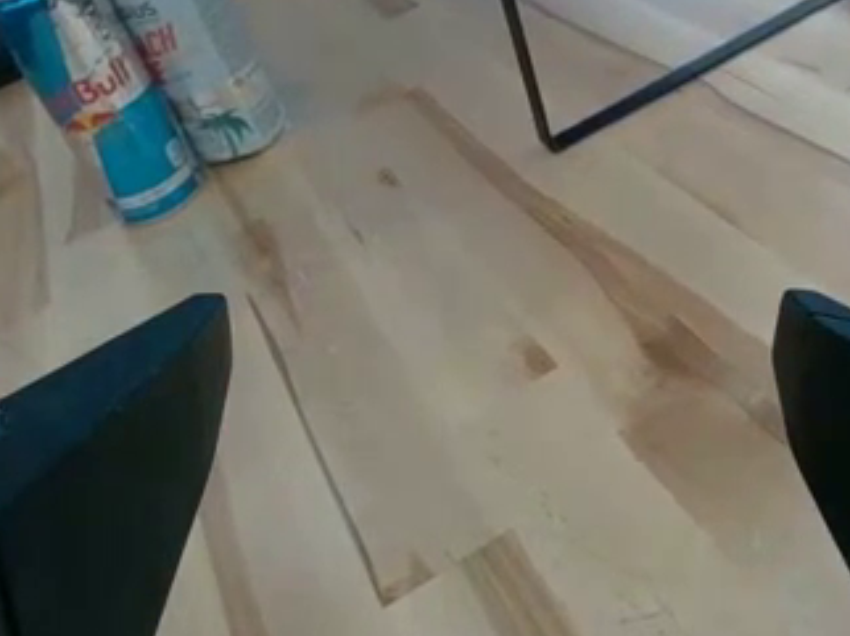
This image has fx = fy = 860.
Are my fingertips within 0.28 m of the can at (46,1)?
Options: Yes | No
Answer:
No
